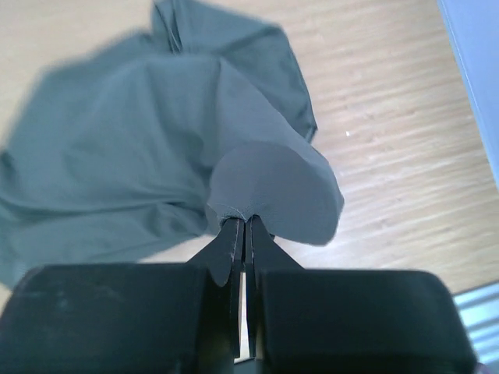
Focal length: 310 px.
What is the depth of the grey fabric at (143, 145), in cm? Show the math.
Physical size ~ 27.3 cm
Endpoints: (114, 45), (172, 245)
Apparent size = sqrt((172 - 114)**2 + (245 - 45)**2) = 208 px
Depth = focal length * physical size / apparent size = 310 * 27.3 / 208 = 40.7 cm
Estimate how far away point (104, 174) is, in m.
0.373
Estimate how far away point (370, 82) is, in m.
0.413
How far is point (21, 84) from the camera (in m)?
0.391
